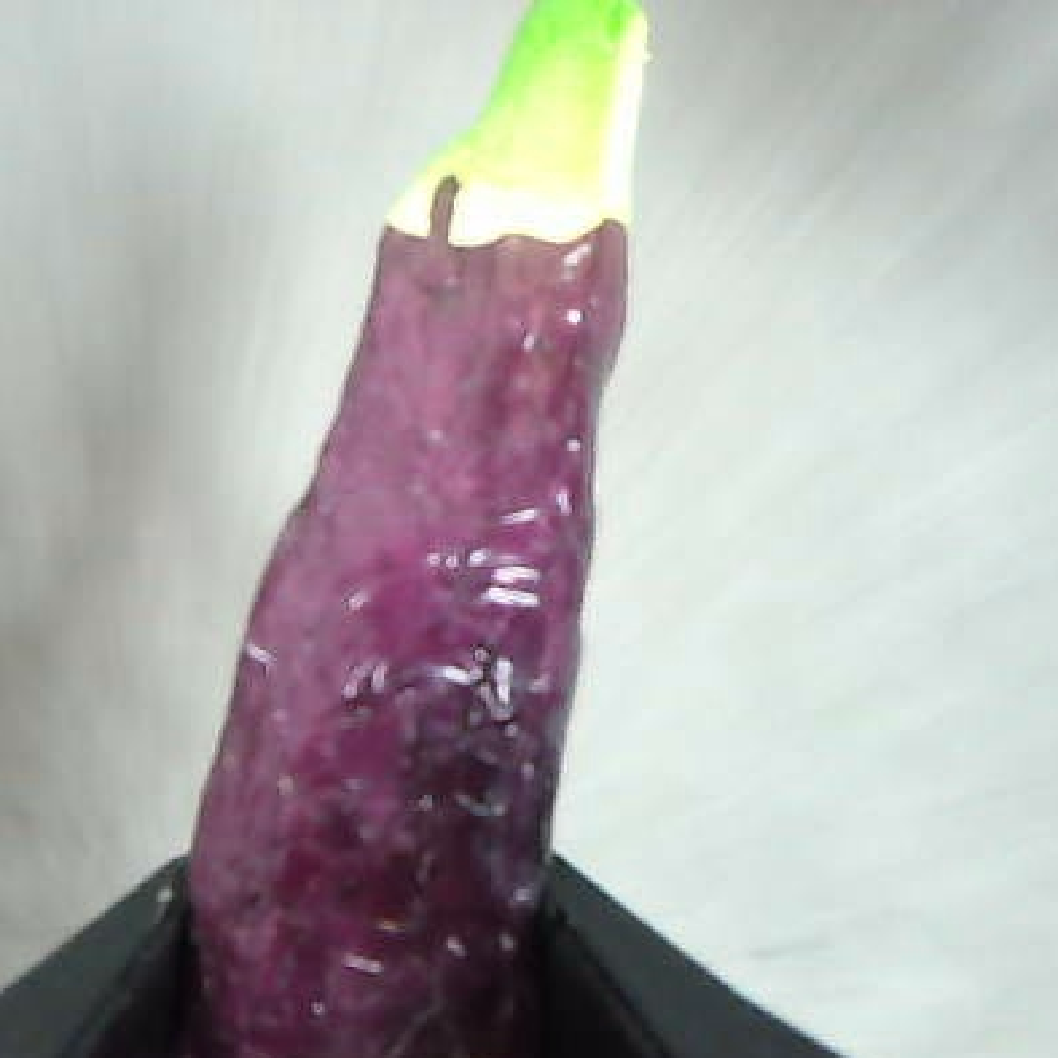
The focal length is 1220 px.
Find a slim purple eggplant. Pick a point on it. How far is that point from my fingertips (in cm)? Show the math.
Where the fingertips would meet: pixel (360, 893), depth ≈ 13.3 cm
Slim purple eggplant: pixel (409, 780), depth ≈ 9.6 cm
Ahead = object depth − fingertip depth = 9.6 − 13.3 = -3.7 cm
Right of the fingertips ≈ 0.4 cm
Down from the fingertips ≈ -1.6 cm
Distance = √(ahead² + right² + down²) = √((-3.7)² + 0.4² + (-1.6)²) = 4.1 cm
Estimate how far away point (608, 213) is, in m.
0.107
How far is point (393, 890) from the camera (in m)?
0.095
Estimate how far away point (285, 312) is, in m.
0.251
